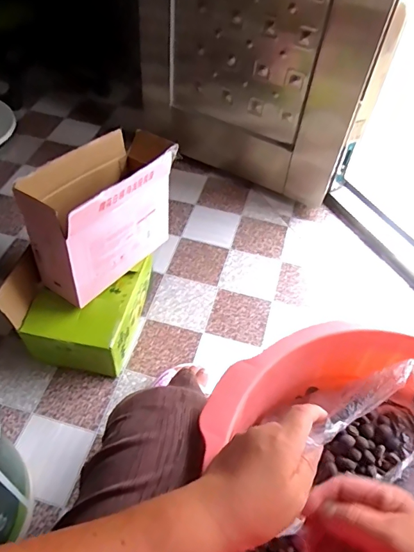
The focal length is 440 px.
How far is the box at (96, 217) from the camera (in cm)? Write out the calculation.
Endpoints: (24, 223), (178, 146)
Real size ≈ 35.2 cm
Size in pixels = √((178 - 24)² + (223 - 146)²) = 172 px
Depth = focal length · real size / size in pixels = 440 · 35.2 / 172 = 90.0 cm
